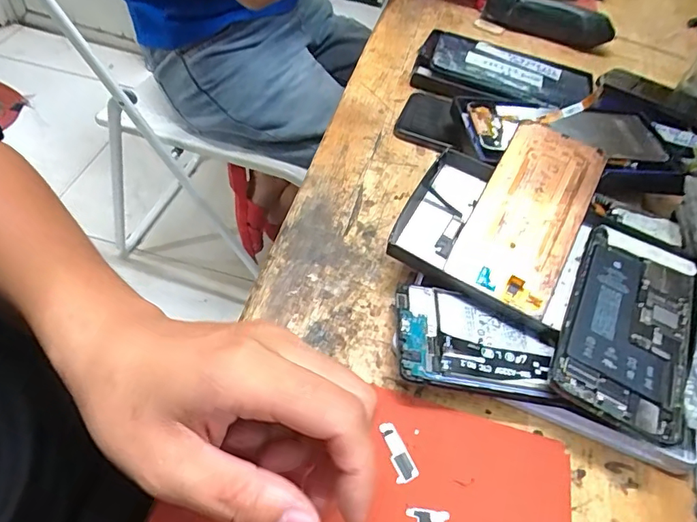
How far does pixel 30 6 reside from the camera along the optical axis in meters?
1.524

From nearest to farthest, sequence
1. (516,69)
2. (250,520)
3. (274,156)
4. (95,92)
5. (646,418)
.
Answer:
(250,520) → (646,418) → (516,69) → (274,156) → (95,92)

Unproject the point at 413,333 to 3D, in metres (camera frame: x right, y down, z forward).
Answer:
(0.038, 0.043, 0.294)

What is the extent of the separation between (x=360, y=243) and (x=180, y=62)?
0.560 meters

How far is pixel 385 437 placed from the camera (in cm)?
27.2

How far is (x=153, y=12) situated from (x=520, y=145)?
0.597 meters

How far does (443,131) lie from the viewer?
0.448 m

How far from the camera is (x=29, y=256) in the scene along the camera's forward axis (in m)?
0.273

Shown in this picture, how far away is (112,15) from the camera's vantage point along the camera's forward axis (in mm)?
1536

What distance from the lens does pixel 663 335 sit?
11.73 inches

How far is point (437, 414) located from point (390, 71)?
0.362m

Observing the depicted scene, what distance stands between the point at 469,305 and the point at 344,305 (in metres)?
0.081

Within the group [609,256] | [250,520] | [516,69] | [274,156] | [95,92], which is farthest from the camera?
[95,92]

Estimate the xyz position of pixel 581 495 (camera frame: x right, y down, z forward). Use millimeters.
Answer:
(127, 128, 272)

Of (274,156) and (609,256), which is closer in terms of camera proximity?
(609,256)

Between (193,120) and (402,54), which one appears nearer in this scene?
(402,54)

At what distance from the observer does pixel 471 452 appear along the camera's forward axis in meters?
0.276

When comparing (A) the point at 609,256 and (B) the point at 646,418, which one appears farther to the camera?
(A) the point at 609,256

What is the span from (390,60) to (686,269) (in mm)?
338

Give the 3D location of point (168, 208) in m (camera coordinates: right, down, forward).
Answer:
(-0.470, -0.137, 1.284)

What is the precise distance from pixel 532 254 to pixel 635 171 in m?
0.133

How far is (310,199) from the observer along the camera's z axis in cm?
38.6

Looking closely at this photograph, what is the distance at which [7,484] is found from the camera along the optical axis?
29.4cm
